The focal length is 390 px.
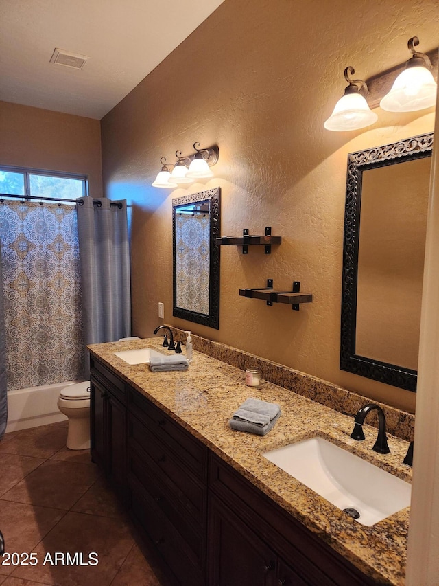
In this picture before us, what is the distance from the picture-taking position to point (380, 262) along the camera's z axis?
1410mm

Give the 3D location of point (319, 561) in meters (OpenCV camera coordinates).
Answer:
(0.24, 0.63, 0.92)

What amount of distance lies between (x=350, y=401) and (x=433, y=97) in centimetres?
107

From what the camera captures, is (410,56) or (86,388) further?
(86,388)

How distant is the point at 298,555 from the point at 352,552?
0.69 ft

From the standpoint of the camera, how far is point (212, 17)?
2281 mm

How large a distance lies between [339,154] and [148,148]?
6.56ft

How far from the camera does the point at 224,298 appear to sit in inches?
91.7

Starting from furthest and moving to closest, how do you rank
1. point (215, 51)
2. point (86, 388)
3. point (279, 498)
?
point (86, 388) > point (215, 51) > point (279, 498)

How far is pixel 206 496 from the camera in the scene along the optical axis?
1.38 m

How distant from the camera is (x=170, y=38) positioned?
2.56m

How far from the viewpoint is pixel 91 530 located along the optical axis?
2150 millimetres

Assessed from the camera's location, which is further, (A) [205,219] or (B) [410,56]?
(A) [205,219]

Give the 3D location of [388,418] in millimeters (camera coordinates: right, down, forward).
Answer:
(590, 435, 1360)

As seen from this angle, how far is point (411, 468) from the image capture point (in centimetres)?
115

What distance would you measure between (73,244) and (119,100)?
138 centimetres

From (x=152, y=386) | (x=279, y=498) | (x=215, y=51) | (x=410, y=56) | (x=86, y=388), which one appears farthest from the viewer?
(x=86, y=388)

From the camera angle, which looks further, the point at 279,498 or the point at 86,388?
the point at 86,388

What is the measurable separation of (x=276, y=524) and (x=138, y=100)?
3.22 meters

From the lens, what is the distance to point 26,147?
12.1ft

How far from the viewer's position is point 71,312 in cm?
360

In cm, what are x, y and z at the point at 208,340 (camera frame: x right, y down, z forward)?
(-7, 30, 245)

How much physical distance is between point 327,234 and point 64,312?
2721 millimetres
